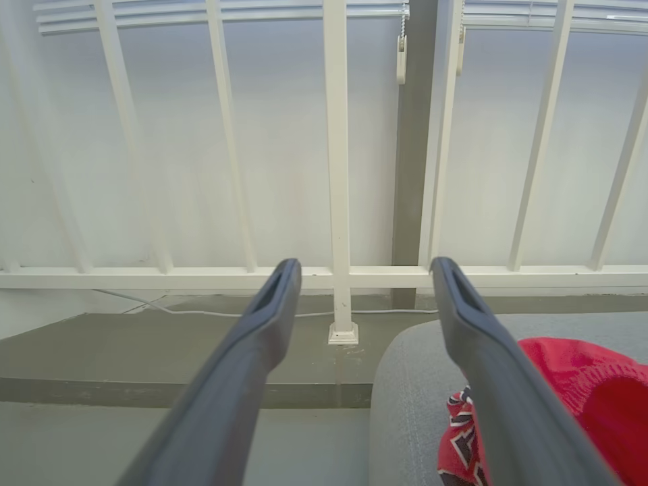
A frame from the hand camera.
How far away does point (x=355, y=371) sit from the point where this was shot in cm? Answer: 71.5 centimeters
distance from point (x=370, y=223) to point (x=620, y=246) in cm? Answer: 74.6 centimeters
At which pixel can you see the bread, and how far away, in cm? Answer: no bread visible
